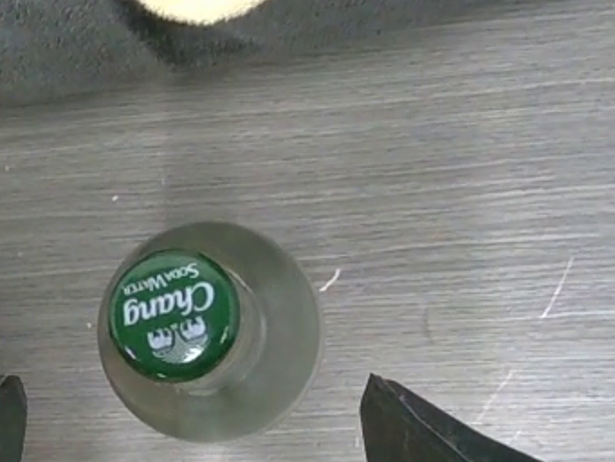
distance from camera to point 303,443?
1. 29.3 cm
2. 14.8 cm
1
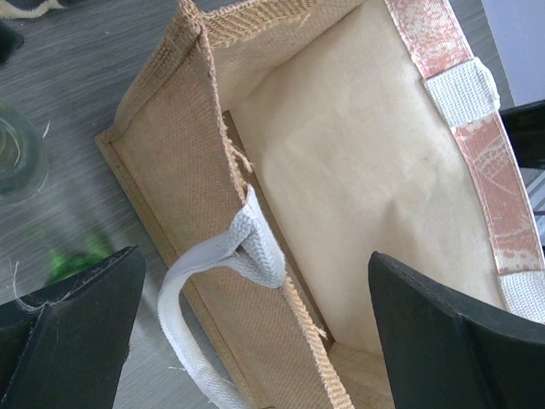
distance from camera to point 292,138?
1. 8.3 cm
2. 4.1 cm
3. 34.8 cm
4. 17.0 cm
3
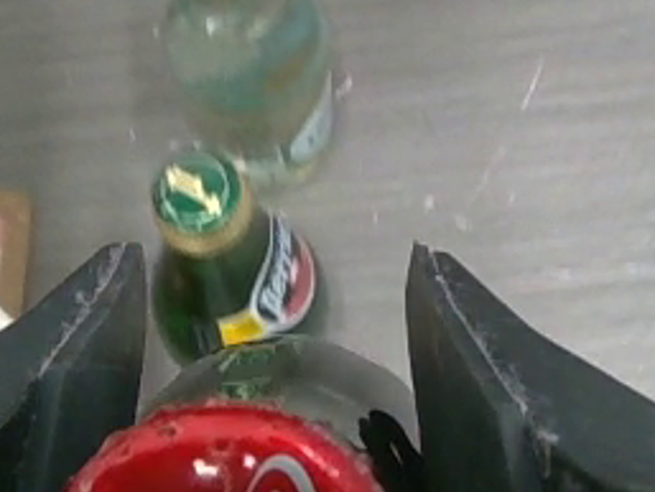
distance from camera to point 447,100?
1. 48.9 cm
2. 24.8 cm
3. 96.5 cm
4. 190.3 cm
1
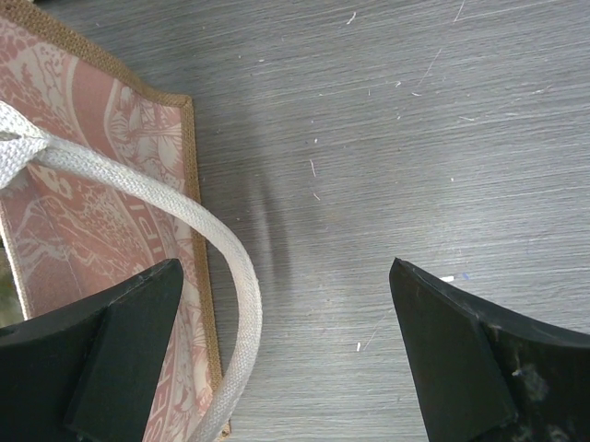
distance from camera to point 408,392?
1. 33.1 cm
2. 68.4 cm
1
